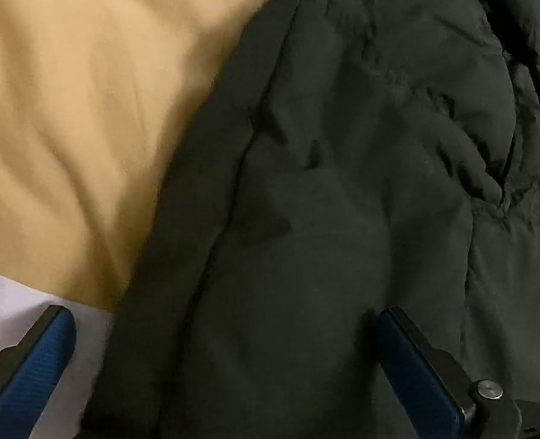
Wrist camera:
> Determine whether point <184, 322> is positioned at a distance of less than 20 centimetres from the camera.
yes
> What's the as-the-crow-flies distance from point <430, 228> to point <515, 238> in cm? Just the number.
6.6
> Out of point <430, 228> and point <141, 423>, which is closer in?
point <141, 423>
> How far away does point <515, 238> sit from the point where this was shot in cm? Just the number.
15.1
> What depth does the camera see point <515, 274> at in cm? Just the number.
14.4
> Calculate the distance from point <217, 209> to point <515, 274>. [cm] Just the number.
13.8
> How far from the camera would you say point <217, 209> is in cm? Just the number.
10.9
